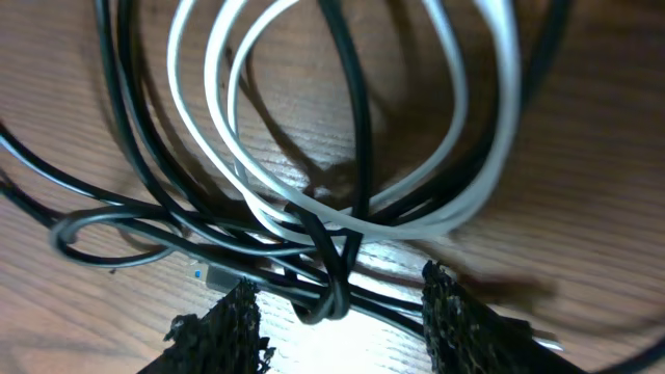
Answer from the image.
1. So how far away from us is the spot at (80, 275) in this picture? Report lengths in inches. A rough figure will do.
around 7 in
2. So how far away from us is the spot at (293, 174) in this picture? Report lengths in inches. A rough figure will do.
around 5 in
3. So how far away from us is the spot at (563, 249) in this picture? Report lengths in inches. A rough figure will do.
around 4 in
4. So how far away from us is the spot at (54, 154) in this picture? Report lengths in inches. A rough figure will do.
around 6 in
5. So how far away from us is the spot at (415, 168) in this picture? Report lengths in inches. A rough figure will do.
around 4 in
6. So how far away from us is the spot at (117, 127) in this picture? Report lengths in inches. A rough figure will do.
around 5 in
